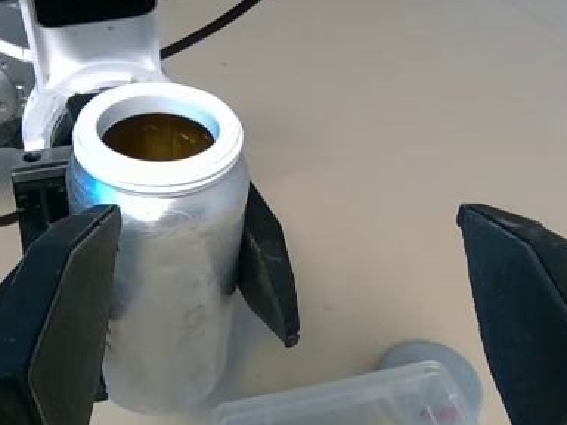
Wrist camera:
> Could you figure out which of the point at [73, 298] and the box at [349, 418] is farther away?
The box at [349, 418] is further.
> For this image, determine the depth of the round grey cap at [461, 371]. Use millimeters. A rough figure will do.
Close to 307 mm.
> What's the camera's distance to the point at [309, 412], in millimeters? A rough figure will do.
276 mm.
